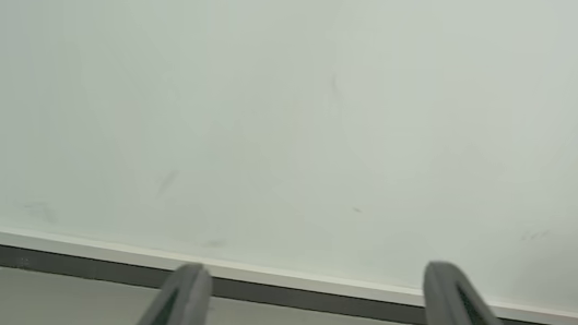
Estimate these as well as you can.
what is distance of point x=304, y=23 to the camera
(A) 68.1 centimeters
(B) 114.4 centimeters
A

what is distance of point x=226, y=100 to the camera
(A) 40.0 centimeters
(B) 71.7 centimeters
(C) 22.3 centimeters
B

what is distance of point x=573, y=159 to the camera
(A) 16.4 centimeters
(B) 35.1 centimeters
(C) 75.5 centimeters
C

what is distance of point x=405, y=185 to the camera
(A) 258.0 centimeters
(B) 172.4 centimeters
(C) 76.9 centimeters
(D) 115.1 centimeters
C

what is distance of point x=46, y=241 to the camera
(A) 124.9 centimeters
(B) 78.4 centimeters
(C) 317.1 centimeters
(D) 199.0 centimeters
B

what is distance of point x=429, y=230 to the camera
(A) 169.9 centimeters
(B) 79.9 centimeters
B

